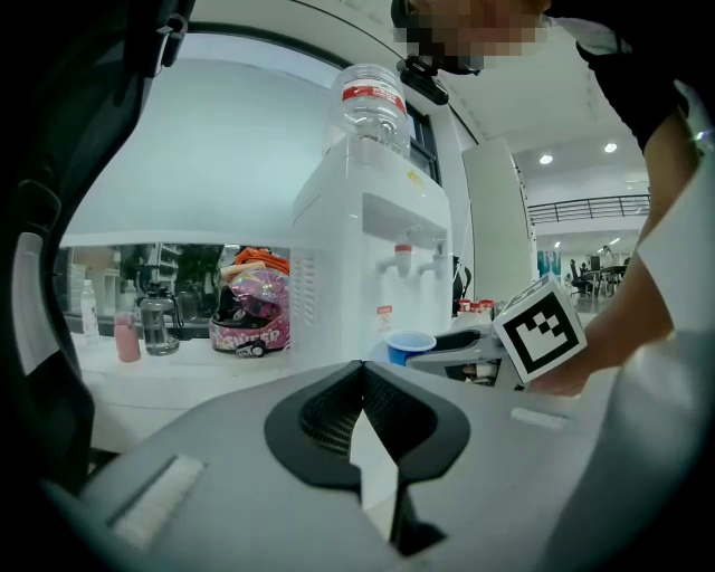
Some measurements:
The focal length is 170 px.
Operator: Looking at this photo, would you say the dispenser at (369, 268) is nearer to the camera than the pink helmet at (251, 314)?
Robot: Yes.
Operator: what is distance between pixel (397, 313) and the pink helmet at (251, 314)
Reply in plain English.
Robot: About 0.371 m.
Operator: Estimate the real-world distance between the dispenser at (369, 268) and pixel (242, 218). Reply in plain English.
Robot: 0.685 m or so.
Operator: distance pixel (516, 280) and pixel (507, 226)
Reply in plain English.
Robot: Close to 0.392 m.
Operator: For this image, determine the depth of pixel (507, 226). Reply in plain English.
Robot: It's about 0.931 m away.
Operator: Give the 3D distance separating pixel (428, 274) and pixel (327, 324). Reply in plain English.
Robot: Approximately 0.227 m.
